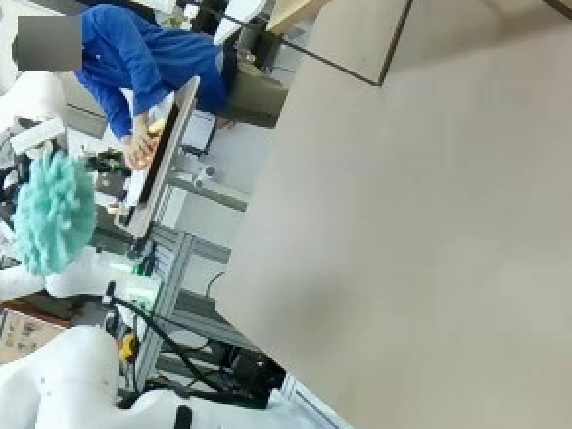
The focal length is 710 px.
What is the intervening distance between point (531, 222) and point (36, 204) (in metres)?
0.464

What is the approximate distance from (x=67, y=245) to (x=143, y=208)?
167.0 centimetres

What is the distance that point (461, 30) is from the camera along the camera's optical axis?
0.712 m

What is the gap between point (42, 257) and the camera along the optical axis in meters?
0.705

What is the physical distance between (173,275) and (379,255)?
1757mm

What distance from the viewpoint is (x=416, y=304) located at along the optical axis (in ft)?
2.014

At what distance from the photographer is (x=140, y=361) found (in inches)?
90.49

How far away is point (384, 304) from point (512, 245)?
176 mm

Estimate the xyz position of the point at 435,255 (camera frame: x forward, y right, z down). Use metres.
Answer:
(0.610, 0.130, 0.035)

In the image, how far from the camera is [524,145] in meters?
0.546

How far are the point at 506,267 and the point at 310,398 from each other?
59.2cm

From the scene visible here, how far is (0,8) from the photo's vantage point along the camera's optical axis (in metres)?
4.984

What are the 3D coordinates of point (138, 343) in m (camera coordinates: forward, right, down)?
(2.309, -0.495, 0.421)

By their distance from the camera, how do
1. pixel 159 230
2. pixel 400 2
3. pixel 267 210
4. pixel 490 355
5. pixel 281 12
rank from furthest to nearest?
pixel 159 230, pixel 267 210, pixel 400 2, pixel 281 12, pixel 490 355

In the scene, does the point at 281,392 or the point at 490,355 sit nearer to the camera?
the point at 490,355

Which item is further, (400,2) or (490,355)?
(400,2)

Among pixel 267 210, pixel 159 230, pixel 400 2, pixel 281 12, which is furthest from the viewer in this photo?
pixel 159 230

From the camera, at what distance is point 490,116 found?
0.607m

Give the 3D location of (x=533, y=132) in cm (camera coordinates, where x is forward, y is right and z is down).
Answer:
(53.8, 19.4, -6.8)

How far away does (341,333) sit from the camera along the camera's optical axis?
2.384ft

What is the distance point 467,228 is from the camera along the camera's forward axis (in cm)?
58.2

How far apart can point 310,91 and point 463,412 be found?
68.0 centimetres

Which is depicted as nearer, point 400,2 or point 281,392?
point 400,2
